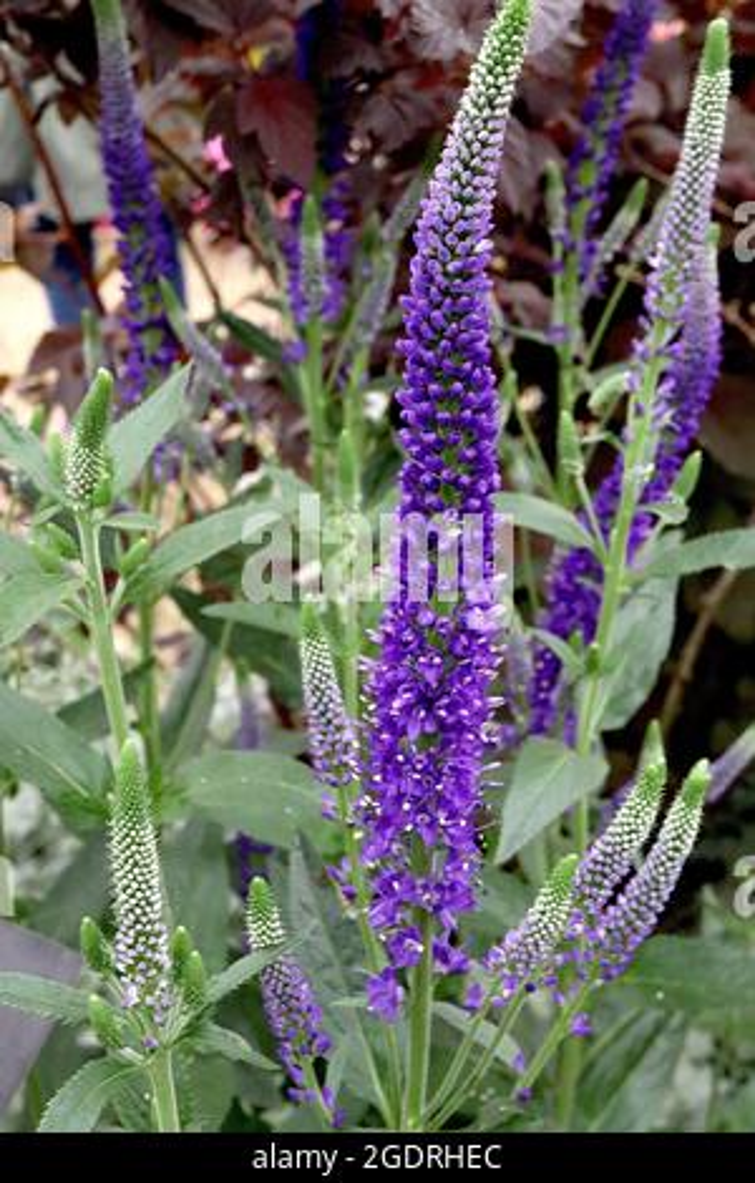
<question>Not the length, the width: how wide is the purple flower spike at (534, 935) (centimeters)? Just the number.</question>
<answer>1.2</answer>
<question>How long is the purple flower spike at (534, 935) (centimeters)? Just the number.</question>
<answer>4.6</answer>
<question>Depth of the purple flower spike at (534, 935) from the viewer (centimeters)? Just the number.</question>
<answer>72.0</answer>
